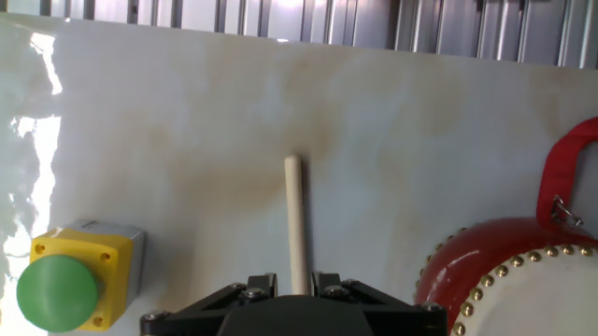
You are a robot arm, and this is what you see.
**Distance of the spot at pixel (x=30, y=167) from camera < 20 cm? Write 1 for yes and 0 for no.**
0

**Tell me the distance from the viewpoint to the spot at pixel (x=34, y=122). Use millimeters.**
about 402 mm

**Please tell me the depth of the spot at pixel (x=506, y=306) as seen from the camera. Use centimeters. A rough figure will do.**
about 31 cm

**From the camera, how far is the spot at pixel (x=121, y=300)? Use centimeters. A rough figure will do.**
about 37 cm

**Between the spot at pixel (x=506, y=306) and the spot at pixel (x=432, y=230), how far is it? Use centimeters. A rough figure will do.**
about 12 cm

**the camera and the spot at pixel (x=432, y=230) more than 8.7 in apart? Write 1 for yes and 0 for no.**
1

